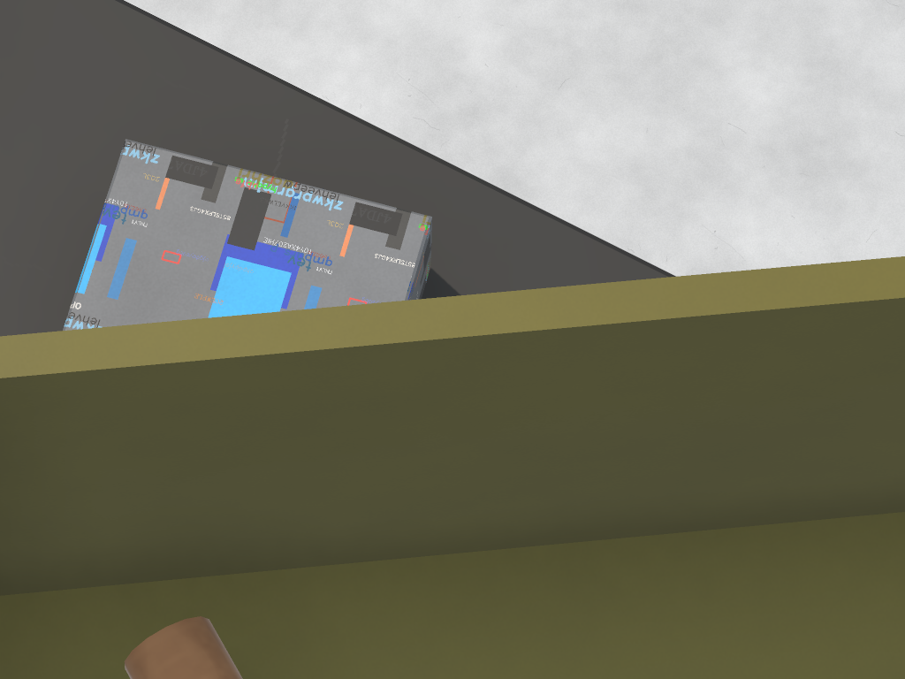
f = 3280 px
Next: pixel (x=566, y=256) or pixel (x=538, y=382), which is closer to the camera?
Pixel (x=538, y=382).

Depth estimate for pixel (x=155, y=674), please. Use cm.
Roughly 83.0 cm.

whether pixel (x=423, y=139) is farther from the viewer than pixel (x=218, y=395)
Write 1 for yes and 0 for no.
1

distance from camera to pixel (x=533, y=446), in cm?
Roughly 79.9 cm.

